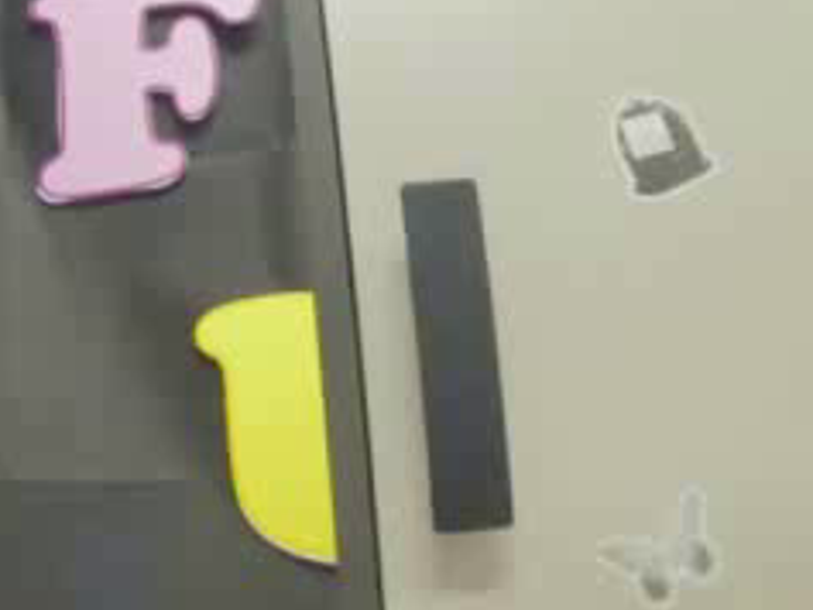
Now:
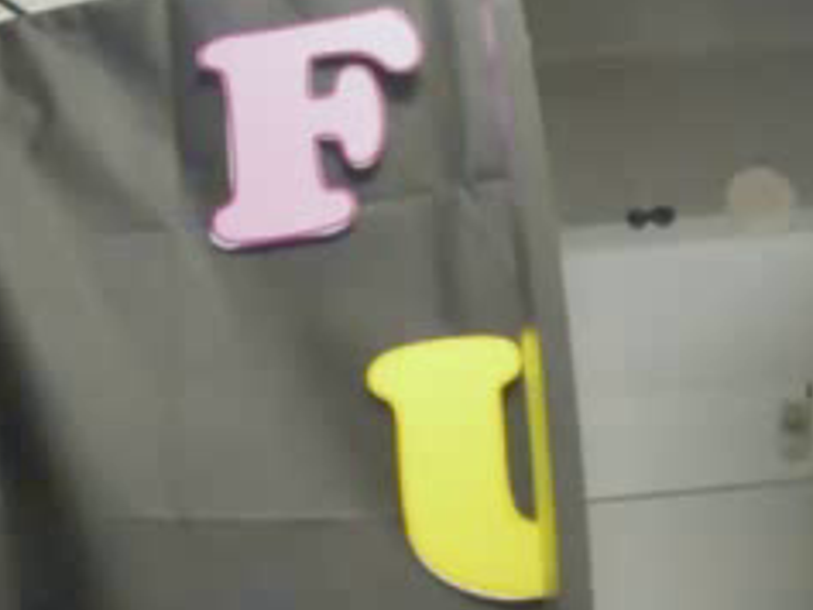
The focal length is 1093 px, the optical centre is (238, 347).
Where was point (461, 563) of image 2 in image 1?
[290, 526]
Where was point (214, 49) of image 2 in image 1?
[47, 1]
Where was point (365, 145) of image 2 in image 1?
[198, 98]
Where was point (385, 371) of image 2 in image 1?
[213, 328]
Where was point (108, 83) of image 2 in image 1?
out of view
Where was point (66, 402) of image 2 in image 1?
out of view
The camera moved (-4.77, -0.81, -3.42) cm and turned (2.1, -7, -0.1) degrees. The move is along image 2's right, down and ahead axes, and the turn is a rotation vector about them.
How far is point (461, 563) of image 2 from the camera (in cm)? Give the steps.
Match in image 1: (290, 526)
Lens distortion: too large to triangulate
Estimated depth ≈ 107.7 cm
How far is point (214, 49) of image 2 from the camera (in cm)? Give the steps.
Match in image 1: (47, 1)
Lens distortion: too large to triangulate
Estimated depth ≈ 141.7 cm
